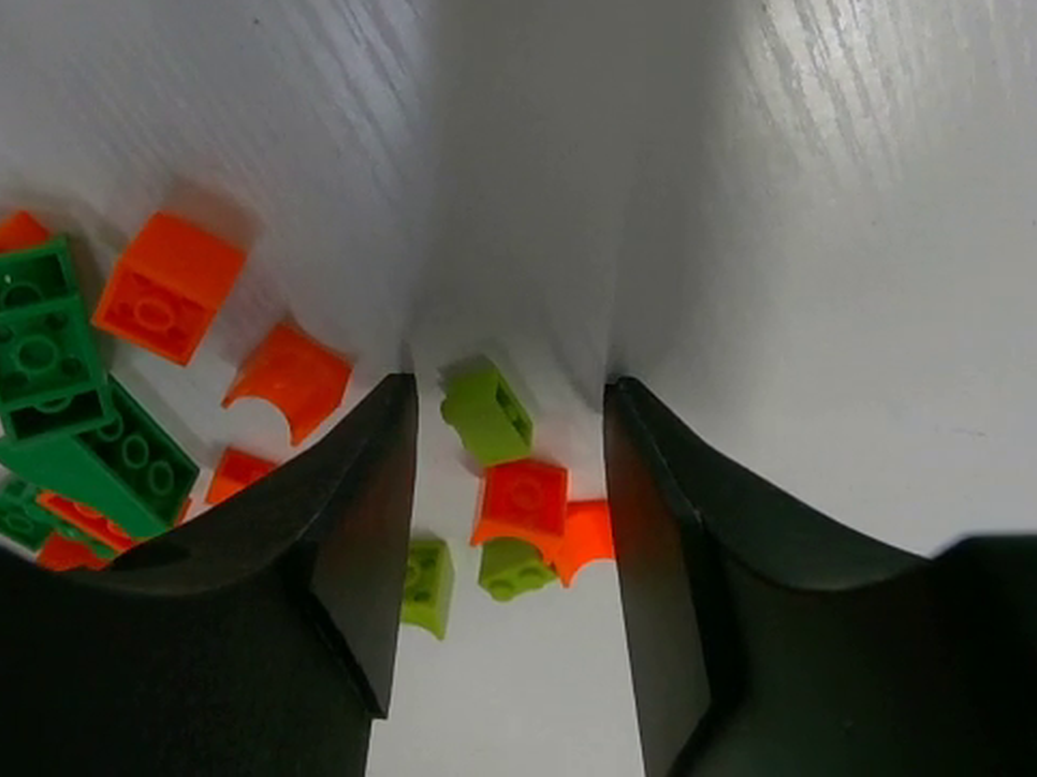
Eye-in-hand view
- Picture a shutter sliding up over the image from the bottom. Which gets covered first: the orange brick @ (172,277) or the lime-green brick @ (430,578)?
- The lime-green brick.
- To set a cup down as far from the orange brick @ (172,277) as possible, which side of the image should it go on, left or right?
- Right.
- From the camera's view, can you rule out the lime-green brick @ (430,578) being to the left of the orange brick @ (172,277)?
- Yes.
